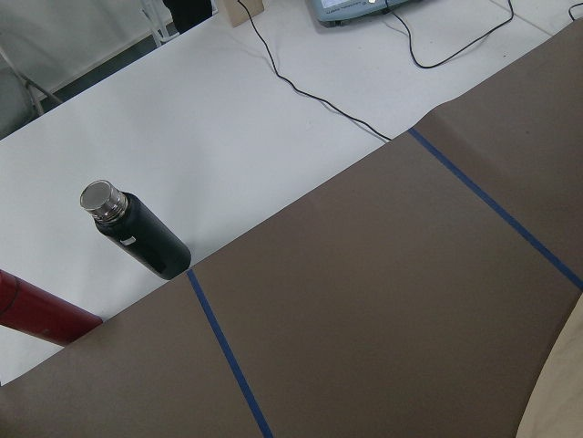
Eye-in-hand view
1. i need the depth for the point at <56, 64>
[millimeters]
2119 mm
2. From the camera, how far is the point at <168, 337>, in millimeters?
579 mm
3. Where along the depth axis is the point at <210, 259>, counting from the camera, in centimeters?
62.3 cm
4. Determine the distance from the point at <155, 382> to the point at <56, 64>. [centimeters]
211.3 cm
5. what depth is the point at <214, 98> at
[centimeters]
94.5 cm
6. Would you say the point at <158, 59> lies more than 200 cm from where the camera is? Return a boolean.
false
